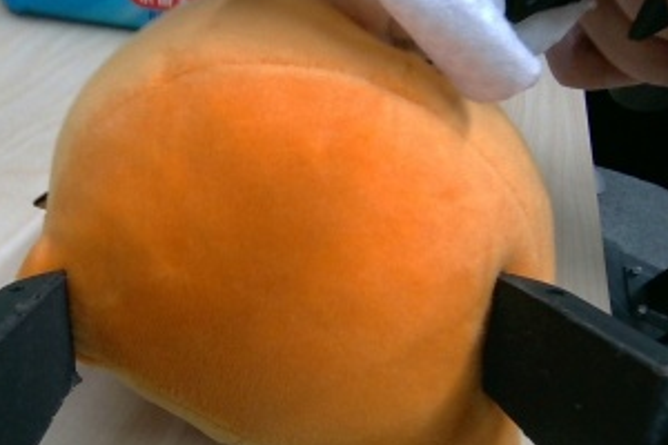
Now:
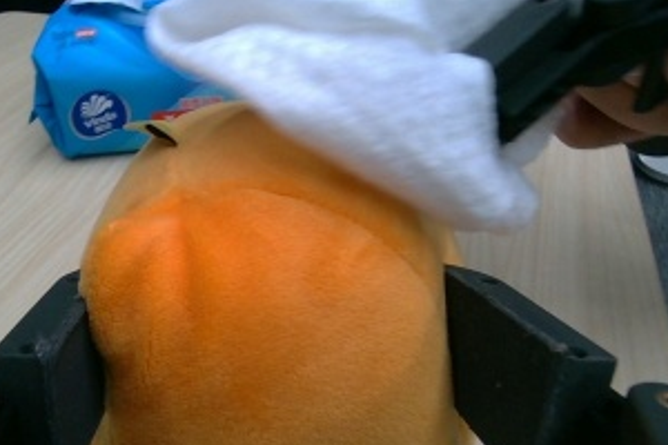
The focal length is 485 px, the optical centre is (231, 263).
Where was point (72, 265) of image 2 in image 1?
[8, 135]
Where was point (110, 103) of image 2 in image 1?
out of view
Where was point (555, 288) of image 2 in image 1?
hidden
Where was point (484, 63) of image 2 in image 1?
out of view
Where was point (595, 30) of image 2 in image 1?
out of view
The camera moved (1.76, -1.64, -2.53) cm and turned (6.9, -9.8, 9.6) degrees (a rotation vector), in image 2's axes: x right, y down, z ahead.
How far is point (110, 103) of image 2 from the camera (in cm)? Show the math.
Match in image 1: out of view, so can't triangulate
Depth by eye ≈ 28.6 cm
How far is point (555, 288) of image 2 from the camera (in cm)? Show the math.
Match in image 1: hidden, so can't triangulate
Depth by eye ≈ 22.2 cm
